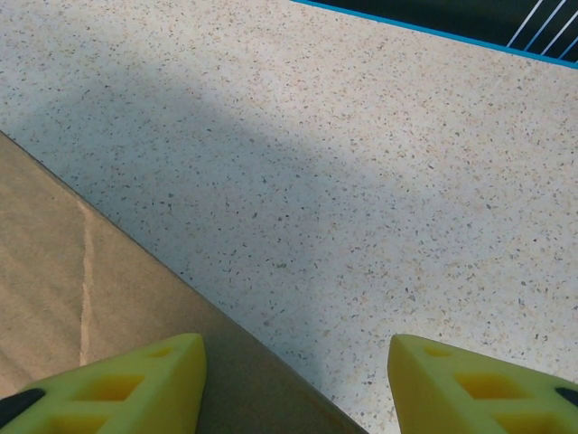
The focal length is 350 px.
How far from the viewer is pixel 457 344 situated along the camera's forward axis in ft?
0.837

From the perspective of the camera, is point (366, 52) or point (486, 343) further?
point (366, 52)

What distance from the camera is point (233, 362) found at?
4.20 inches

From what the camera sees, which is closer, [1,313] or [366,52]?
[1,313]

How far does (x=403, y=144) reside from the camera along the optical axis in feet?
1.039

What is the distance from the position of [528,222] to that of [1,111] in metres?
0.471

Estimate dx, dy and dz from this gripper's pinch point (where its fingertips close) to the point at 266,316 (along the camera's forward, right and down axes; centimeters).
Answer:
(16.5, -1.9, 3.5)

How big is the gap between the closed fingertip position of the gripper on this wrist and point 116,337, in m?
0.057

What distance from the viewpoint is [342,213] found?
0.290 meters

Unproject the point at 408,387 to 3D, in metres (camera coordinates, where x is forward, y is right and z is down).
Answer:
(0.079, 0.027, 0.038)

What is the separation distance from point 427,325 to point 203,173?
0.214 metres

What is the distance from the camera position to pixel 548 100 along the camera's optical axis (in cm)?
34.0

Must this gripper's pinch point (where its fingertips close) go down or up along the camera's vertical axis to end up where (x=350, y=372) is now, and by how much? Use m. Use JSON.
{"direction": "down", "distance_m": 0.072}

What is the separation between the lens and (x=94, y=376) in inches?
2.75

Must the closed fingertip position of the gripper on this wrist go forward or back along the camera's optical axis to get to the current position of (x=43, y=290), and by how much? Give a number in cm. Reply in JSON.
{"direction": "forward", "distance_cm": 1.8}

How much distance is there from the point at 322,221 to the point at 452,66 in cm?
21.7

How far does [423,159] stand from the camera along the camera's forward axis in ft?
1.022

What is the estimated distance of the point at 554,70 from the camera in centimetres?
35.5

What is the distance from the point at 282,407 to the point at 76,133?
1.013ft

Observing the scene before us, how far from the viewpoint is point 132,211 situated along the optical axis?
11.21 inches

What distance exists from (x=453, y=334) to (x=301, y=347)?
0.370ft

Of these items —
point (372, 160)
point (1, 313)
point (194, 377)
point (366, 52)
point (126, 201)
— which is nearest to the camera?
point (194, 377)

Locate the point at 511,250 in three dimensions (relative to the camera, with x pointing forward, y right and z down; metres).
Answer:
(0.283, 0.178, 0.024)

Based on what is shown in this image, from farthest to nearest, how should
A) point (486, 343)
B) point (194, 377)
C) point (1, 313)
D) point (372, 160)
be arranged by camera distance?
point (372, 160) → point (486, 343) → point (1, 313) → point (194, 377)

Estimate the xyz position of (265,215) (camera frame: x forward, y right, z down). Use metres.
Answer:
(0.287, -0.020, -0.004)

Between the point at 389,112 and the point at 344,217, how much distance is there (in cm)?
11.7

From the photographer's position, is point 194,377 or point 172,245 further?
point 172,245
